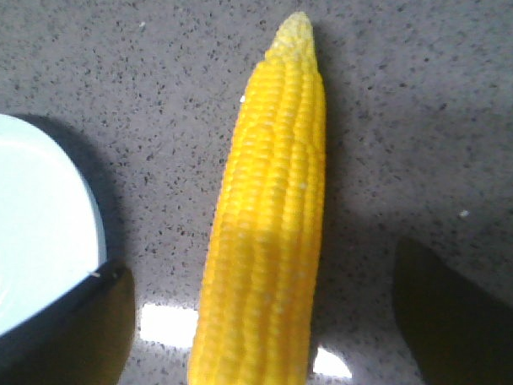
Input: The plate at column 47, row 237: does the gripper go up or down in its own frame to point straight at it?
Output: down
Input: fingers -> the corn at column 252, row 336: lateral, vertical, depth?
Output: 0.5 cm to the left, then 4.1 cm down, then 2.7 cm forward
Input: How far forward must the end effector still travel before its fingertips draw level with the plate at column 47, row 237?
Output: 11.1 cm
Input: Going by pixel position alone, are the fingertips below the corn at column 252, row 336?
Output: no
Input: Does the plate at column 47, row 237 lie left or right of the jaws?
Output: left
